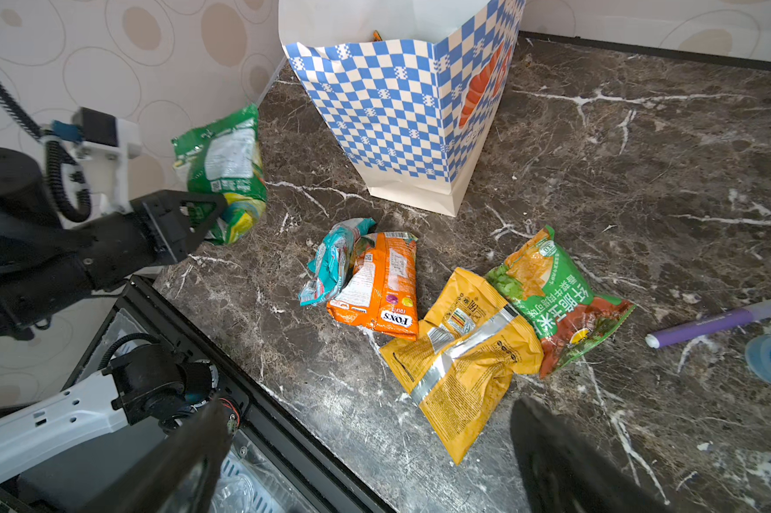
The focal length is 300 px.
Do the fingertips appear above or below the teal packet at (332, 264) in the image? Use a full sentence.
In the image, the fingertips are below the teal packet at (332, 264).
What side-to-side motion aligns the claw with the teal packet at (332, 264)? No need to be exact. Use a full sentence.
The horizontal offset in the image from the tool tip to the teal packet at (332, 264) is 53mm to the left.
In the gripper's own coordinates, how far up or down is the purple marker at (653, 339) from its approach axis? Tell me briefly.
Go 150mm down.
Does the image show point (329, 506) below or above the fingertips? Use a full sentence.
In the image, point (329, 506) is below the fingertips.
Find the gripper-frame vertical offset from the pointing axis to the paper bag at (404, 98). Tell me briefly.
It's 82mm up.
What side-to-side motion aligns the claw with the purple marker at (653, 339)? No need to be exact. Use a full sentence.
The horizontal offset in the image from the tool tip to the purple marker at (653, 339) is 324mm to the right.
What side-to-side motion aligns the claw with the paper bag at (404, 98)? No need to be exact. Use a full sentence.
The horizontal offset in the image from the tool tip to the paper bag at (404, 98) is 30mm to the right.
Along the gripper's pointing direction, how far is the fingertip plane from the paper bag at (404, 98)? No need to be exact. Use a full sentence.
Moving straight along its axis, the tool tip reaches the level of the paper bag at (404, 98) after 241mm.
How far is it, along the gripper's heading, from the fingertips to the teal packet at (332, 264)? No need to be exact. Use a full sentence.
Looking down the gripper's axis, the fingertips are behind the teal packet at (332, 264) by 283mm.
